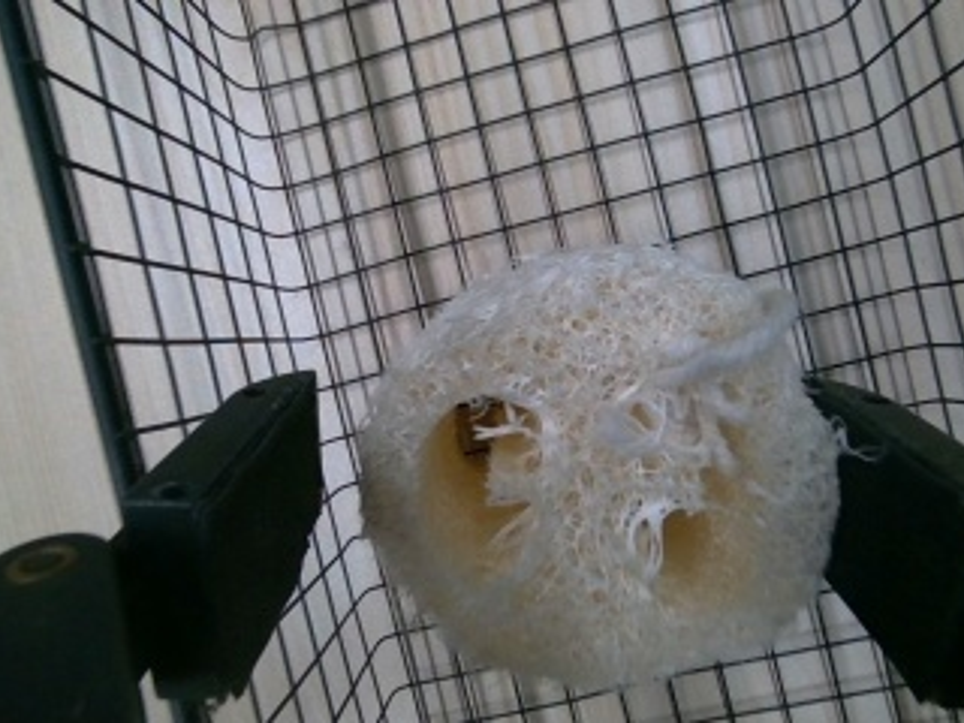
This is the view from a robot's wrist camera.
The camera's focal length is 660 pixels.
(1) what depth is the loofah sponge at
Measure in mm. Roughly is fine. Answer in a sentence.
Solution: Its depth is about 81 millimetres.
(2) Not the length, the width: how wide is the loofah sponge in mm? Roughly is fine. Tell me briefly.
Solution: 56 millimetres
